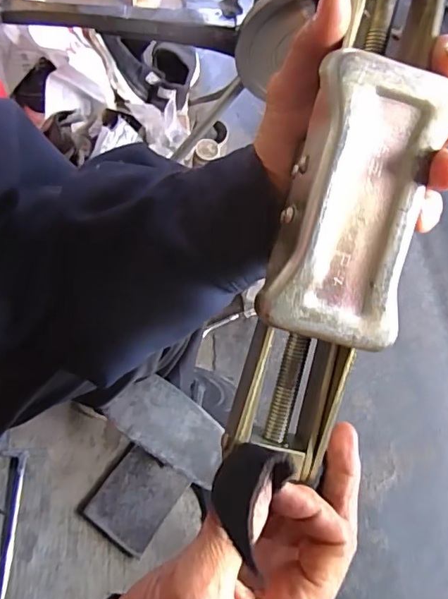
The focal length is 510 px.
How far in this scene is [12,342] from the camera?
1.015 feet

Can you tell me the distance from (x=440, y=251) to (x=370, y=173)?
798mm

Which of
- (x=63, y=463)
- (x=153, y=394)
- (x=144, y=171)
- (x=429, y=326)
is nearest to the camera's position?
(x=144, y=171)

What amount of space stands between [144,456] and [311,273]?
61.6 cm

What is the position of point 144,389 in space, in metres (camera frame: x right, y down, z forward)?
(-0.070, 0.075, 0.463)

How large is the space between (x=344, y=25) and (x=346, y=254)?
0.102 m

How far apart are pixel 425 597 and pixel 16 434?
23.72 inches

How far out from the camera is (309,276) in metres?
0.219

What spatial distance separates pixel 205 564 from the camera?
0.232 metres

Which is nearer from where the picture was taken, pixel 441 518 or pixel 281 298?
pixel 281 298

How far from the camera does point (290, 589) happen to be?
0.817 ft

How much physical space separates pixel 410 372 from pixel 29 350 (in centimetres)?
69.5

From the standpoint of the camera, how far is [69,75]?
0.799 meters

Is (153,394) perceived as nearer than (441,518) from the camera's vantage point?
Yes

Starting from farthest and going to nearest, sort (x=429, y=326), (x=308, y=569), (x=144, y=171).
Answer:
(x=429, y=326), (x=144, y=171), (x=308, y=569)

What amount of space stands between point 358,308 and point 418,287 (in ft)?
2.435

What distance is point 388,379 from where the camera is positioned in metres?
0.853

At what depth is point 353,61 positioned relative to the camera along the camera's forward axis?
0.640 feet

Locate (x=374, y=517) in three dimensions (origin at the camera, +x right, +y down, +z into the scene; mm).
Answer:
(217, 305, 796)

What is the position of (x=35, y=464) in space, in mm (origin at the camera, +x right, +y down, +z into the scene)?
(-256, 216, 728)

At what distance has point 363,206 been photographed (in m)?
0.216

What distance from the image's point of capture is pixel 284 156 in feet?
0.888

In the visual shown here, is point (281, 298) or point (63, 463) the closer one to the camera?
point (281, 298)
